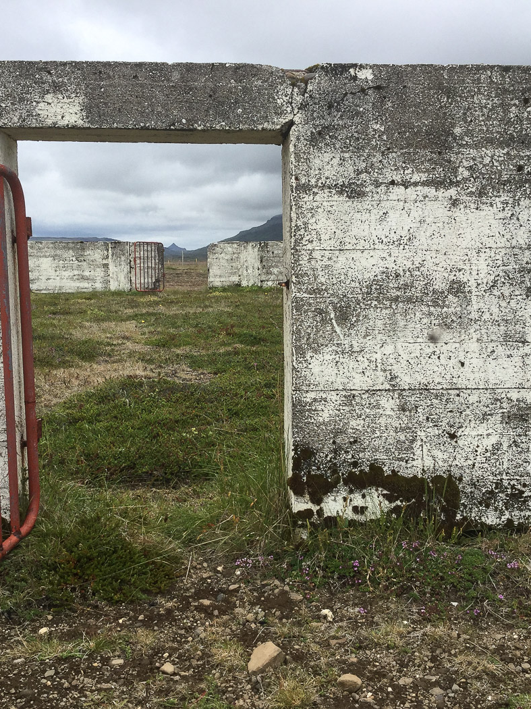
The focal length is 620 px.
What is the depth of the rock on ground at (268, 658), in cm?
264.5
